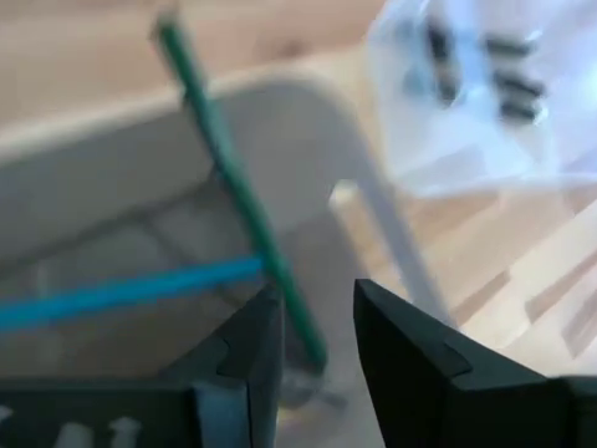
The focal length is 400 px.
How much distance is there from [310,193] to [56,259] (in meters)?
0.131

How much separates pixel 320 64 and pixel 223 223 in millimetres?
121

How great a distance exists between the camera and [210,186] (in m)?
0.204

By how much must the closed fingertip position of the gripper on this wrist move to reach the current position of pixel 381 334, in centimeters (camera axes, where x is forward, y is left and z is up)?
(-2.6, -1.2, -0.2)

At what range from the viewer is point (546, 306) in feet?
1.008

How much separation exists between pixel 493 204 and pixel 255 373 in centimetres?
28.4

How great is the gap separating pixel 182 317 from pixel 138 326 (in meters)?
0.020

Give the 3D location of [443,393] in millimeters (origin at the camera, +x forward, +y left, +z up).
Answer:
(60, -21, -25)

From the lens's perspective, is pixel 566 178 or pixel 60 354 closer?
pixel 60 354

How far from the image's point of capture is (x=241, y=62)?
226 millimetres

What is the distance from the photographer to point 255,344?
68mm

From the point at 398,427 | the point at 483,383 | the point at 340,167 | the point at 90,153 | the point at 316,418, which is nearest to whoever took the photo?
the point at 483,383

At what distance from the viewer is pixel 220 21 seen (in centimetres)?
22.4

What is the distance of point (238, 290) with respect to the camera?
199mm

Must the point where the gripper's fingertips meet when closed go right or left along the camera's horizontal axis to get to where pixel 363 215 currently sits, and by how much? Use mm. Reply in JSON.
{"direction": "right", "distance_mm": 34}

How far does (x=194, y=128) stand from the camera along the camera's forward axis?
206mm

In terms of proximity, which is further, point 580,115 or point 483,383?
point 580,115

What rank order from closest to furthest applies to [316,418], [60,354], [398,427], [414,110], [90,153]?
[398,427] → [60,354] → [90,153] → [316,418] → [414,110]

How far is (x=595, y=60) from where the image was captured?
0.408 m

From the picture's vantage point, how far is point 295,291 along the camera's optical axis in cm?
21.3

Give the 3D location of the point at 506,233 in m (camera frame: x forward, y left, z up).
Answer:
(0.301, -0.152, -0.007)

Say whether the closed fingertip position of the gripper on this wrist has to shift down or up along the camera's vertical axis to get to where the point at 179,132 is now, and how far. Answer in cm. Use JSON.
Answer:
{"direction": "up", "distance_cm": 6.7}

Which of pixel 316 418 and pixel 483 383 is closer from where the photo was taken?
pixel 483 383

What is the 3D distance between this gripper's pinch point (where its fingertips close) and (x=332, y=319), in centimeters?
11.8

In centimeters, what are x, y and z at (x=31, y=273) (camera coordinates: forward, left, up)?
(16.1, 11.1, -2.0)

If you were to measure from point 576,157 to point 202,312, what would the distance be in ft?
1.152

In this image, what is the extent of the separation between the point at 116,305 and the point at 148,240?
32mm
